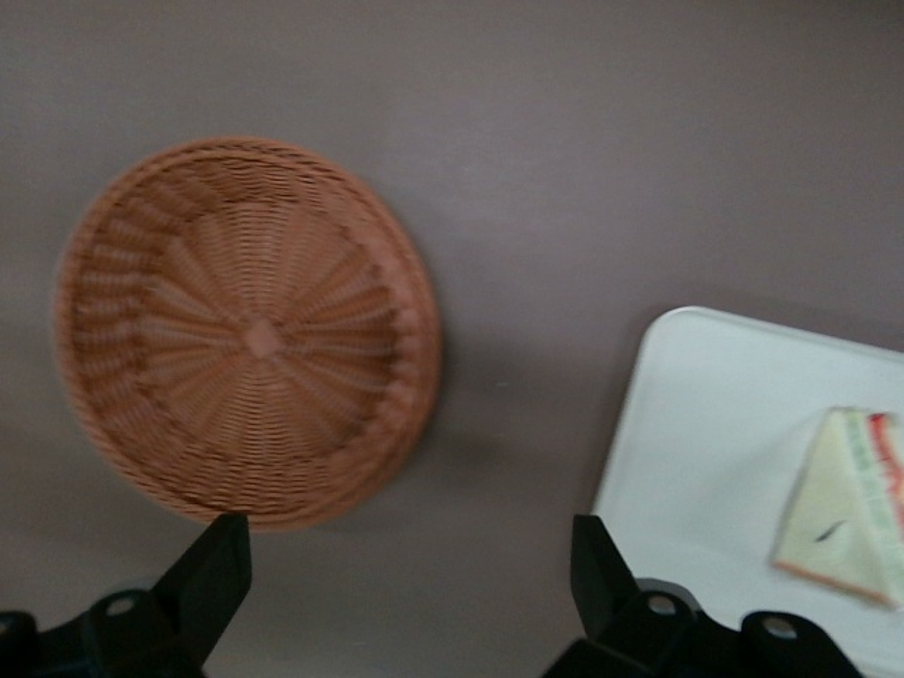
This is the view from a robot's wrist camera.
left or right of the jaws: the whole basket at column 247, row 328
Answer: left
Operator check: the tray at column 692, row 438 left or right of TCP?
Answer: right
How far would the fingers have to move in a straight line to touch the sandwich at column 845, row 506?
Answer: 43.0cm
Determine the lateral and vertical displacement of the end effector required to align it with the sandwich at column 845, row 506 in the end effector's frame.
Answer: right by 32.6cm, then down by 12.0cm
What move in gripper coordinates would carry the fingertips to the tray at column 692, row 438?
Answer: right by 20.6cm, then down by 6.9cm, then forward by 27.1cm
